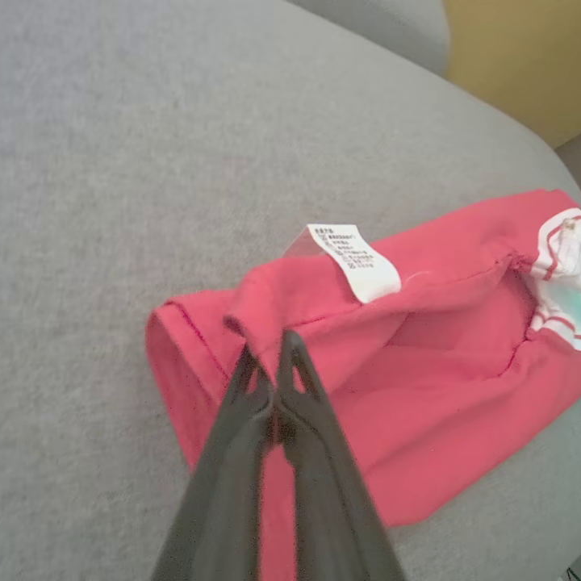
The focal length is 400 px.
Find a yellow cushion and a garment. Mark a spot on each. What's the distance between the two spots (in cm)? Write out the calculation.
Yellow cushion: pixel (558, 59), depth ≈ 58.1 cm
Garment: pixel (454, 361), depth ≈ 22.7 cm
Difference across the image ≈ 52.9 cm
Depth difference = 58.1 - 22.7 = 35.4 cm
Total distance = sqrt(difference across the image^2 + depth difference^2) = sqrt(52.9^2 + 35.4^2) = 63.7 cm
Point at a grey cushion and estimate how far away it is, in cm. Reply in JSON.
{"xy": [42, 162], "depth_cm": 15.0}
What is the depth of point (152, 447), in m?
0.139
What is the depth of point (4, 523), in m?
0.112
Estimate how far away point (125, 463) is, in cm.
13.3
